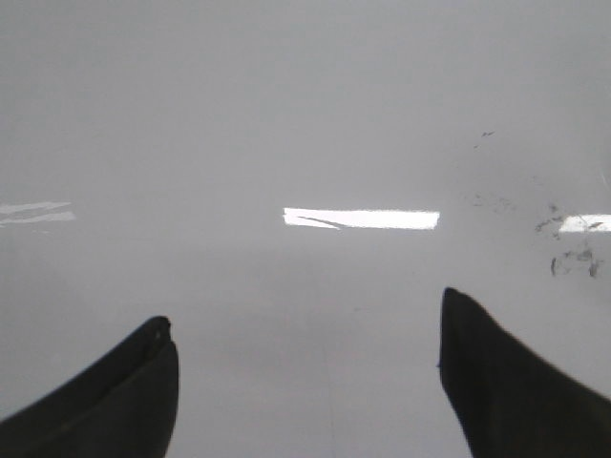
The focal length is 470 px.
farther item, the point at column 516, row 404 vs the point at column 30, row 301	the point at column 30, row 301
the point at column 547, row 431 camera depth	70 mm
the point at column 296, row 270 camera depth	386 mm
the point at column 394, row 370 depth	381 mm
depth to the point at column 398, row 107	389 mm
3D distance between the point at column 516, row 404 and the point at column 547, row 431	10 mm
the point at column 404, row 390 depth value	380 mm
